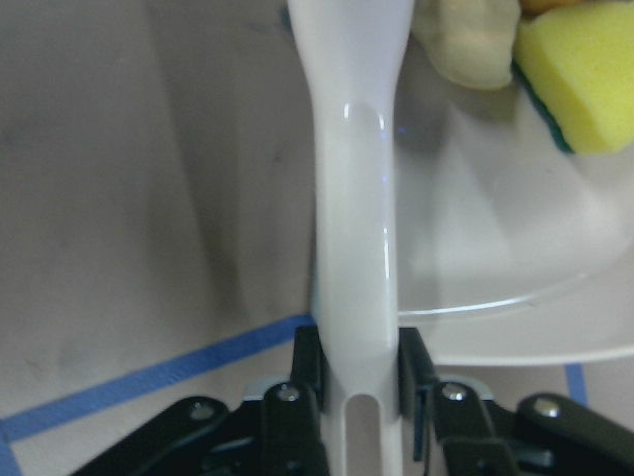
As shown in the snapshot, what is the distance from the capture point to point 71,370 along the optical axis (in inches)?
6.70

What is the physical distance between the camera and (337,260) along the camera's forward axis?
0.132m

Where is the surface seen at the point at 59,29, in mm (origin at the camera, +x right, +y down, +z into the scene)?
(-83, -67, 159)

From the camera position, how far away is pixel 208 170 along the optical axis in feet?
0.577

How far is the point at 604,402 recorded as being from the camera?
235 millimetres

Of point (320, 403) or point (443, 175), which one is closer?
point (320, 403)

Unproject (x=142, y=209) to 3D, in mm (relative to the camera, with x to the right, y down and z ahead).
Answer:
(-61, -10, 171)

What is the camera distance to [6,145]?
15.8 centimetres

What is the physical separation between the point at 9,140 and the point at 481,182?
0.575 ft

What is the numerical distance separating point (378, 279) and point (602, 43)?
150 mm

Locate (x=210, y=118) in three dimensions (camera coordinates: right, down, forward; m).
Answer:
(-0.038, -0.043, 0.175)

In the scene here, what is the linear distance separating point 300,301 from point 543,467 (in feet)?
0.352

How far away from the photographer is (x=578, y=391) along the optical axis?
23.0cm

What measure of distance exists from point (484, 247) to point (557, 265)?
39 mm

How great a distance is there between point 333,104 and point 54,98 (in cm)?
9.5

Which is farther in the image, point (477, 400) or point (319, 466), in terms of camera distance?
point (477, 400)

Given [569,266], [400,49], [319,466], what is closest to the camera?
[319,466]

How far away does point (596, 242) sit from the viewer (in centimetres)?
22.4

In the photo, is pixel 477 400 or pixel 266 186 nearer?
pixel 477 400

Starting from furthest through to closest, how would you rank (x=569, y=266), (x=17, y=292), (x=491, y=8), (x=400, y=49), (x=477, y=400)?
(x=569, y=266) → (x=491, y=8) → (x=17, y=292) → (x=400, y=49) → (x=477, y=400)

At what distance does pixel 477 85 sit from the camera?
0.198 meters

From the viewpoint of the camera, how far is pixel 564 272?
221 millimetres

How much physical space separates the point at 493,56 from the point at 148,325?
0.168 meters
